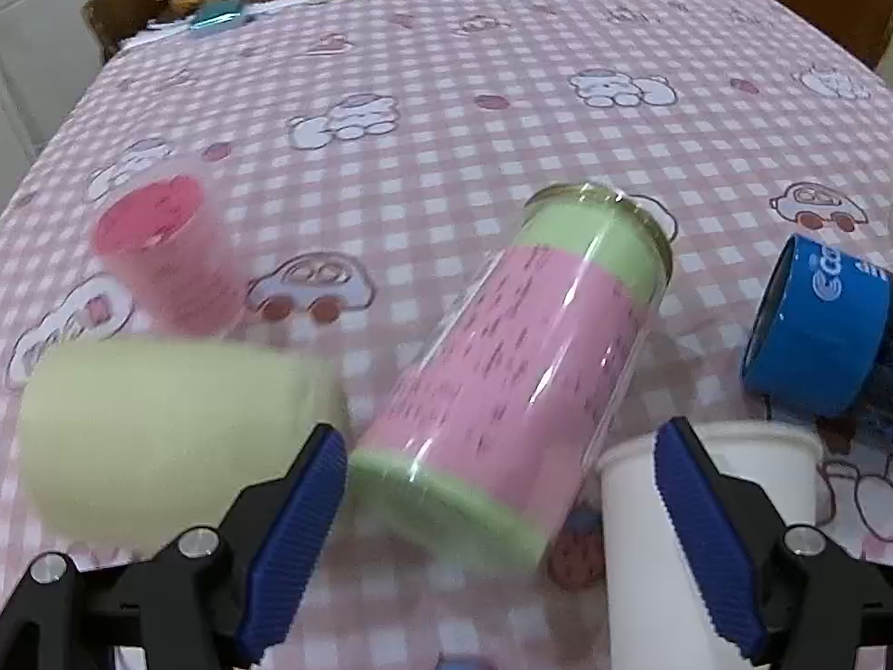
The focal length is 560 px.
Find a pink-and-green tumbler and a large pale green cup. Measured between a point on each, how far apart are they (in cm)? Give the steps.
Pink-and-green tumbler: pixel (521, 379), depth ~ 15.3 cm
Large pale green cup: pixel (169, 433), depth ~ 13.2 cm
Difference across the image ~ 10.0 cm
Depth difference = 15.3 - 13.2 = 2.1 cm
Total distance = sqrt(difference across the image**2 + depth difference**2) = sqrt(10.0**2 + 2.1**2) = 10.2 cm
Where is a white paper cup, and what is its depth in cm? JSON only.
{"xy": [674, 596], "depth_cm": 12.0}
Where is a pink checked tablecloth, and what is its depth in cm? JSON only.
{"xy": [458, 117], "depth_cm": 36.8}
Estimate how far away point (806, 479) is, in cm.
12.6
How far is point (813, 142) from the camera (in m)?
0.35
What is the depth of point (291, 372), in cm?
16.0
